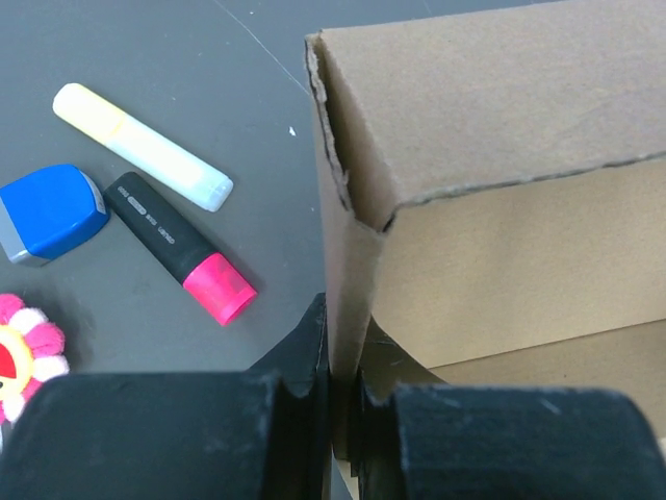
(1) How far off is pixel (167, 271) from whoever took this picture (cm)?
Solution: Looks like 24 cm.
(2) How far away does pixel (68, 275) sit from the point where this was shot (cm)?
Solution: Close to 23 cm.
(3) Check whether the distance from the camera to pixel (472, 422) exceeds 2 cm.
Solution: yes
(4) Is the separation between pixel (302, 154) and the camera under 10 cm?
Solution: no
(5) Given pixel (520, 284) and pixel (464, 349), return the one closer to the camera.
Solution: Pixel (520, 284), I think.
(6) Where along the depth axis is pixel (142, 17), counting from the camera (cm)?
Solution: I'd say 26 cm.
